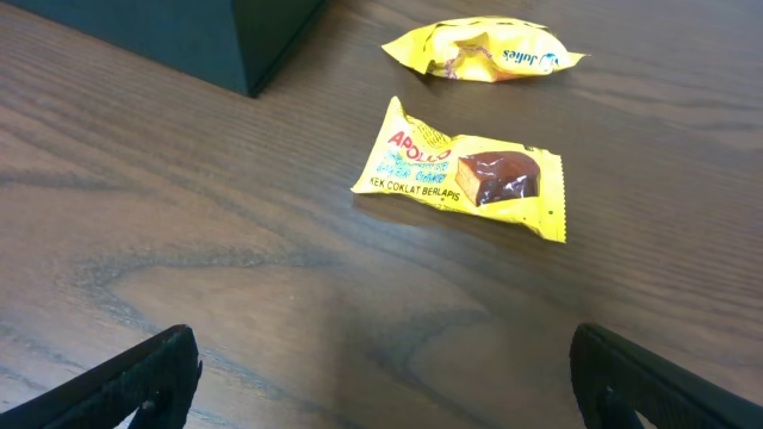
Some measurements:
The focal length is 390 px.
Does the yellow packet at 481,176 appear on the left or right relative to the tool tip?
With respect to the fingers, the yellow packet at 481,176 is located on the right.

